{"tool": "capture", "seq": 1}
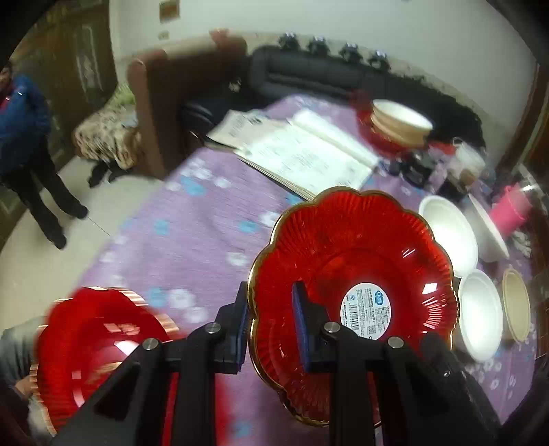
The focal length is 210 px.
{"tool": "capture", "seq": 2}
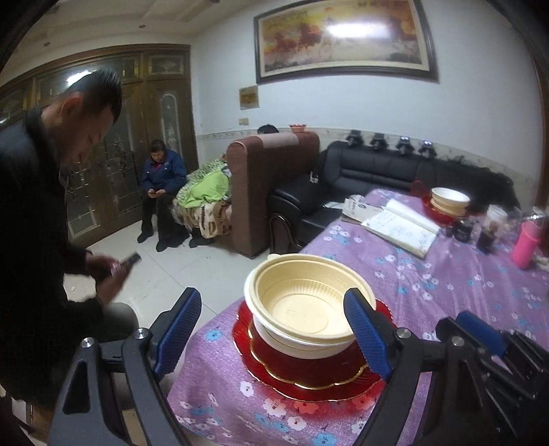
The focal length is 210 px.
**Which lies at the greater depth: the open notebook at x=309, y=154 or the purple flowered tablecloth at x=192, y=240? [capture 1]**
The open notebook

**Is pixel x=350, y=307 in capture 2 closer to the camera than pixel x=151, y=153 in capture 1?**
Yes

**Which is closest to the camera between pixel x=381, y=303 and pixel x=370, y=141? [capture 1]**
Pixel x=381, y=303

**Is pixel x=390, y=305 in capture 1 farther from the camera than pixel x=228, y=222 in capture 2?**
No

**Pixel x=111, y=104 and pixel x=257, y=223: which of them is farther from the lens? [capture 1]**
Pixel x=111, y=104

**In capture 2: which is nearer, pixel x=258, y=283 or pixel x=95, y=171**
Pixel x=258, y=283

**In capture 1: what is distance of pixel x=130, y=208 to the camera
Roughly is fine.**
121 centimetres

